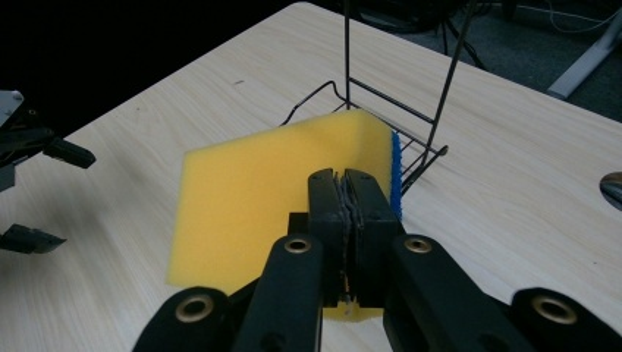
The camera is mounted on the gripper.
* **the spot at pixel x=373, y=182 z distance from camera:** 96 mm.
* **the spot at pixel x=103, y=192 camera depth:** 378 mm.
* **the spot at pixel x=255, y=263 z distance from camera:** 130 mm.
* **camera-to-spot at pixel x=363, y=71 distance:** 445 mm.
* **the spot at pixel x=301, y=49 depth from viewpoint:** 497 mm.
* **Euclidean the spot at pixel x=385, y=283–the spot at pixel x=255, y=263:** 67 mm.
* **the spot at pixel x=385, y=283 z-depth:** 77 mm.
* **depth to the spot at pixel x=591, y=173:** 305 mm.
